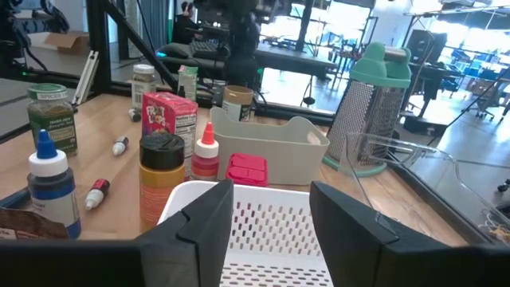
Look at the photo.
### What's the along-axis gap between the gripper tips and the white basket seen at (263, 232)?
0.130m

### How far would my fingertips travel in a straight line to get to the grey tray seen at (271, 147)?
0.288m

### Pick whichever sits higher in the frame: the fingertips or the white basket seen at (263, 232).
the fingertips

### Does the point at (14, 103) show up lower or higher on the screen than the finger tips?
higher

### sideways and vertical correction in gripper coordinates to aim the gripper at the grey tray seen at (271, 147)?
0.017m to the right and 0.088m down

